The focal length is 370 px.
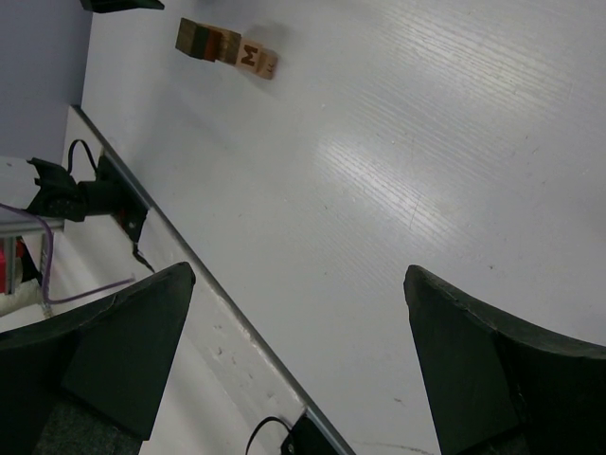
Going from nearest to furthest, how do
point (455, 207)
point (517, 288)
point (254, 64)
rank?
point (517, 288)
point (455, 207)
point (254, 64)

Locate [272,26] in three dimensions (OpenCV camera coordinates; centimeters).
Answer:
(-4.2, -21.7, 40.3)

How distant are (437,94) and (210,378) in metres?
0.502

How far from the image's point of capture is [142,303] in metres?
0.107

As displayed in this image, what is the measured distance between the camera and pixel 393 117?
1.053 feet

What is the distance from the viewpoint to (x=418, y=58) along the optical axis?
11.83 inches

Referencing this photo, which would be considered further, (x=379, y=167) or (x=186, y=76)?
(x=186, y=76)

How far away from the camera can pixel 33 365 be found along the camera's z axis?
0.216 feet

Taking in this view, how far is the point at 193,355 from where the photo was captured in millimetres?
592

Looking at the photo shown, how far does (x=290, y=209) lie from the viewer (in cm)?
41.3

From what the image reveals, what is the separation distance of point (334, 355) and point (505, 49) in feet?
1.024

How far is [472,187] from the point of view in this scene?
0.930 ft

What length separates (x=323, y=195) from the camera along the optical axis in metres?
0.379

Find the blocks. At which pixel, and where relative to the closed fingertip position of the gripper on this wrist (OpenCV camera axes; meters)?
[225,45], offset (-0.079, -0.197, 0.219)

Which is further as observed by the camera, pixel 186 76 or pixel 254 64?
pixel 186 76

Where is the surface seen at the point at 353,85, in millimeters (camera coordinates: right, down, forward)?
(40, -129, 343)

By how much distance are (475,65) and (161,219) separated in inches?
19.56

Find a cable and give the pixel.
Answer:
[141,258]

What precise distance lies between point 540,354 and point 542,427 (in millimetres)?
13
